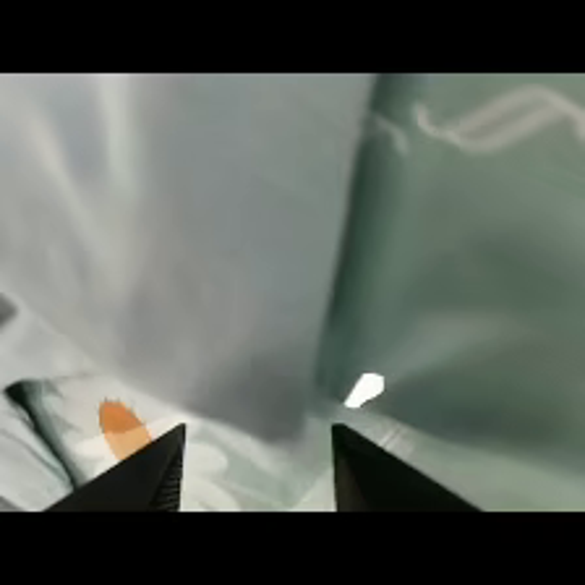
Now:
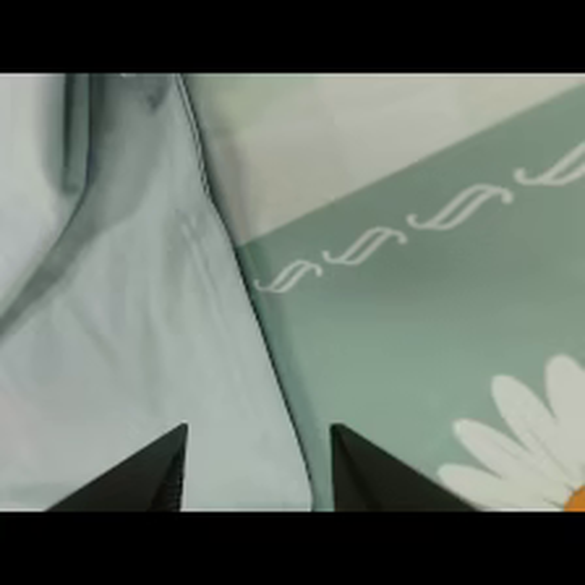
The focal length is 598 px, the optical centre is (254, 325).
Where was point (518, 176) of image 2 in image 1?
out of view
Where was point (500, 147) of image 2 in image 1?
out of view
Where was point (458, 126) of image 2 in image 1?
out of view
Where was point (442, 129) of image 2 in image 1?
out of view
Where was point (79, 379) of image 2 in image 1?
[159, 205]
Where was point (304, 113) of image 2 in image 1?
out of view
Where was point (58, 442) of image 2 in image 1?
[97, 288]
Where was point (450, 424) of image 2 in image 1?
out of view
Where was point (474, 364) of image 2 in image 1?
out of view
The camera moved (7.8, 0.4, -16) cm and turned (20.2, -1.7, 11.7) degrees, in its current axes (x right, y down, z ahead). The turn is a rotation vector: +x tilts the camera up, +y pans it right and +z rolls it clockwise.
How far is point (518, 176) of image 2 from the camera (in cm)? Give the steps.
In image 1: out of view, so can't triangulate
Depth by eye: about 18.1 cm
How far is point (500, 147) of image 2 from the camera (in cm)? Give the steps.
In image 1: out of view, so can't triangulate
Depth by eye: about 18.1 cm
